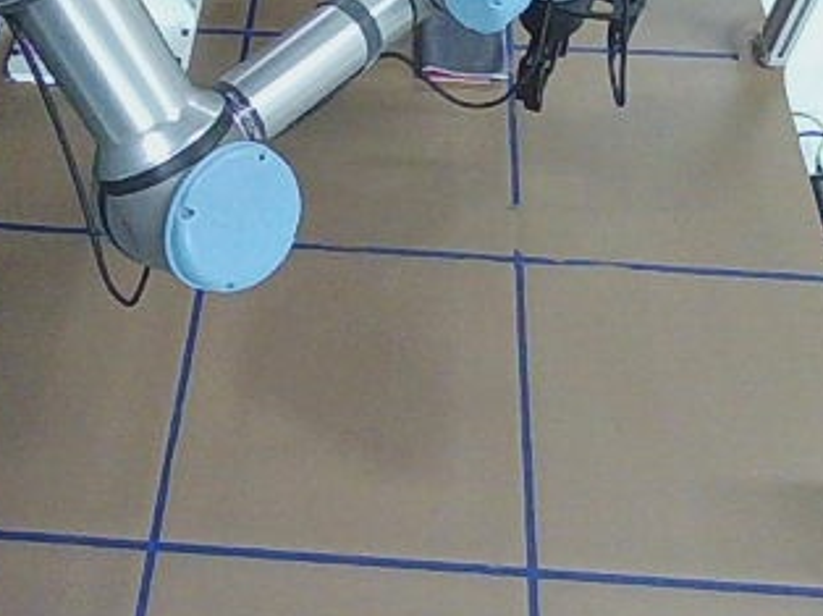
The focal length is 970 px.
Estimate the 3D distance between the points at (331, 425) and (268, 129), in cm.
36.8
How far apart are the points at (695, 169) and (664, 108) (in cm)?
11.3
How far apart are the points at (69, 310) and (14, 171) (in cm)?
25.0
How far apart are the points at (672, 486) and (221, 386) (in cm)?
51.8
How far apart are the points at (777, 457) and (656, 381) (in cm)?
15.1
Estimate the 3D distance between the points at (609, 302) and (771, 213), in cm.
27.6
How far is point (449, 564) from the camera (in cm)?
101.1
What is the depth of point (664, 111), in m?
1.39
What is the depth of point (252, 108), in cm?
90.1
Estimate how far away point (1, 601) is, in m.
0.99
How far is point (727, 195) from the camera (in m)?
1.31
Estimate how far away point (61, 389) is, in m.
1.13
